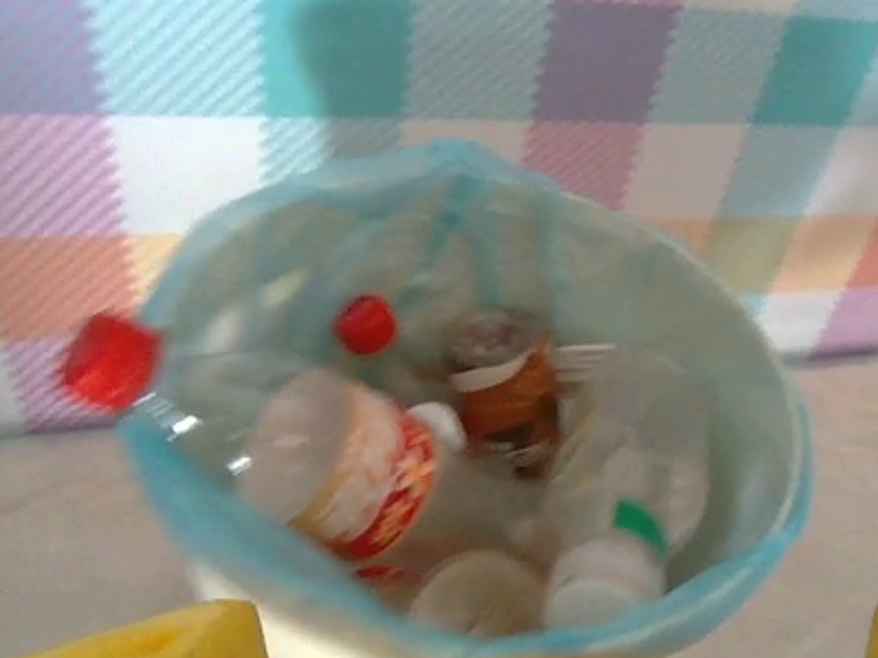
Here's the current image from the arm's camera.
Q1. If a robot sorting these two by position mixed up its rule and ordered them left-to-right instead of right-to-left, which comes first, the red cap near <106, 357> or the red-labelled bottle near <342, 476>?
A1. the red cap

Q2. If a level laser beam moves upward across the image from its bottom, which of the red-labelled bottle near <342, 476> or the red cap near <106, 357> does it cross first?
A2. the red-labelled bottle

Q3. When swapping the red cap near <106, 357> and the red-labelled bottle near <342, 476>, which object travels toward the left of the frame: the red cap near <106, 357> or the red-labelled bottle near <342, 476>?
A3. the red-labelled bottle

